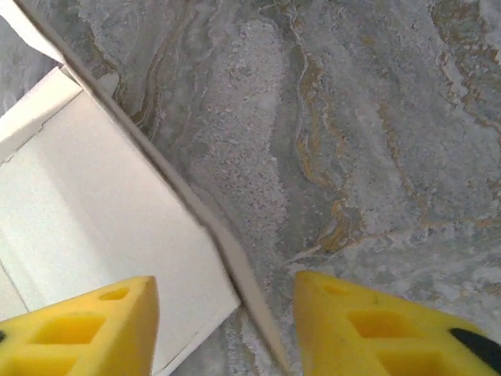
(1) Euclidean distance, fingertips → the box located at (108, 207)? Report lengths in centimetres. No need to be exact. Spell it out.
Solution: Seventeen centimetres
